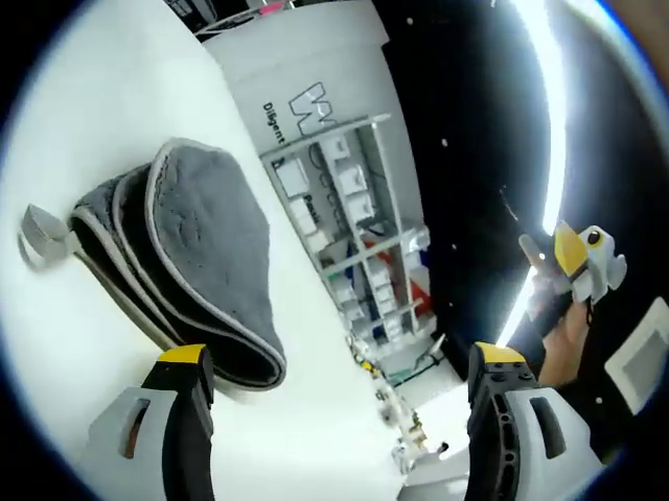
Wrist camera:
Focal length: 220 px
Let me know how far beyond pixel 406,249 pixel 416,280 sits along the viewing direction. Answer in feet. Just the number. 4
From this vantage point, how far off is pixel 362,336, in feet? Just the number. 13
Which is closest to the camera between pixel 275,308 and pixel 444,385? pixel 275,308
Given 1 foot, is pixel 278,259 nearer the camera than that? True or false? false
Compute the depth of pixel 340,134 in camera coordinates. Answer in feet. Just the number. 7
